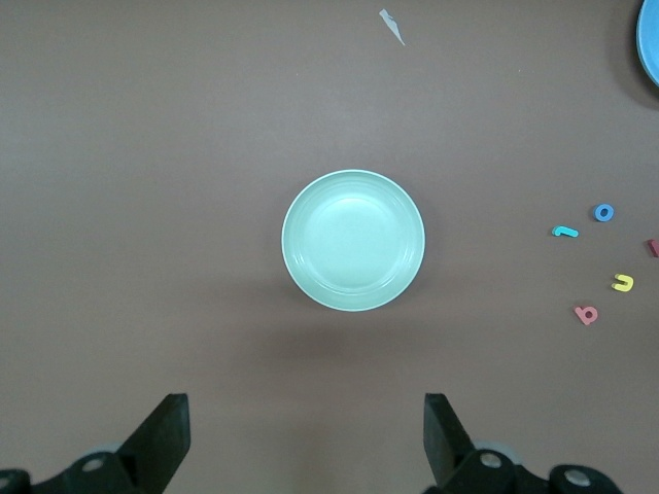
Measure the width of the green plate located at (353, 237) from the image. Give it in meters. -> Roughly 0.196 m.
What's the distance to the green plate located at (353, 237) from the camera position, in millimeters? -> Roughly 571 mm.
